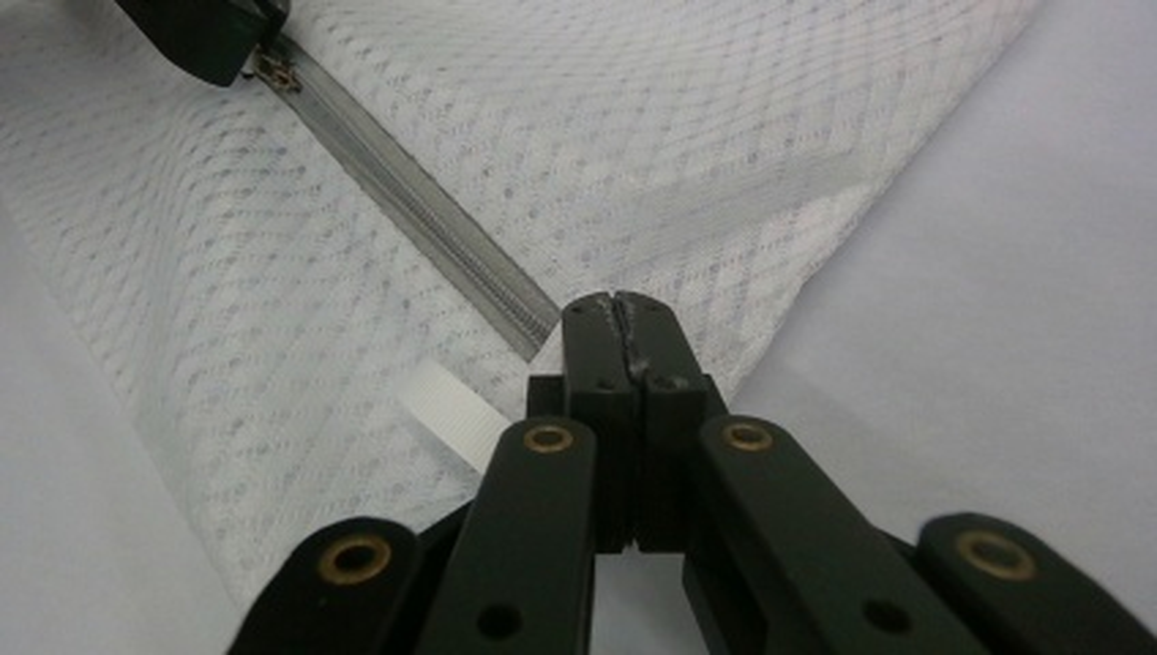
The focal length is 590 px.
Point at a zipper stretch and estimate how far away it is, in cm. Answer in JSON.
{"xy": [427, 214], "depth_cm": 13.2}
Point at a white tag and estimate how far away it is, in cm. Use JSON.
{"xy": [440, 402], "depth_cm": 10.1}
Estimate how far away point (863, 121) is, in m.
0.127
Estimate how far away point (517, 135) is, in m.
0.141
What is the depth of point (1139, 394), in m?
0.095
